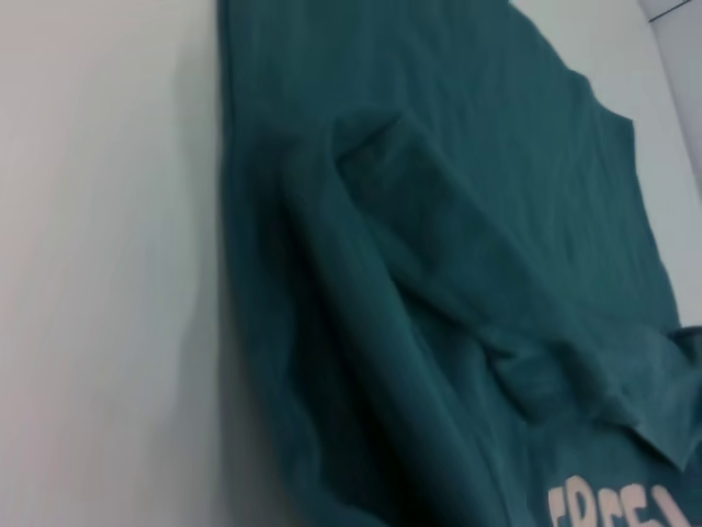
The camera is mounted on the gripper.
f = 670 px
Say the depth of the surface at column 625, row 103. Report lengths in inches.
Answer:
I'd say 29.7 inches.
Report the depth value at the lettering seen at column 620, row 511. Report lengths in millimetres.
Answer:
The lettering seen at column 620, row 511 sits about 377 millimetres away.
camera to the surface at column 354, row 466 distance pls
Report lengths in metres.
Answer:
Roughly 0.224 metres.
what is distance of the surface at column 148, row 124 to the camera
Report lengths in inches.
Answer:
8.3 inches or so.
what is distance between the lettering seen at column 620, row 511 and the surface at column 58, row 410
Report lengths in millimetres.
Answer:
Somewhere around 327 millimetres.
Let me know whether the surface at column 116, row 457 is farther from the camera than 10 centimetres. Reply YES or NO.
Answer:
YES
